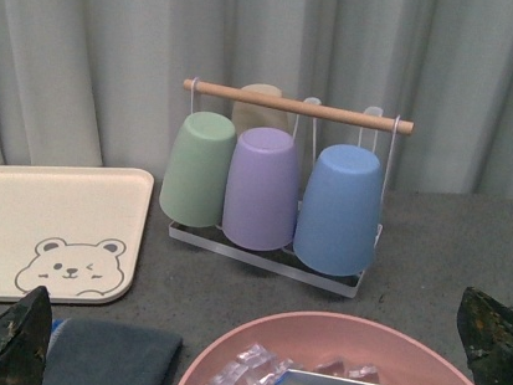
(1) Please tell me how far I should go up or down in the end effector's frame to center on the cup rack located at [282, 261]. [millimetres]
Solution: The gripper should go 267 mm down.
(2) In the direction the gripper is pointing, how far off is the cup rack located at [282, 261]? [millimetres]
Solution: 351 mm along the approach axis.
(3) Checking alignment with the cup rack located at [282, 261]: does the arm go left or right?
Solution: Pretty sure it's right.
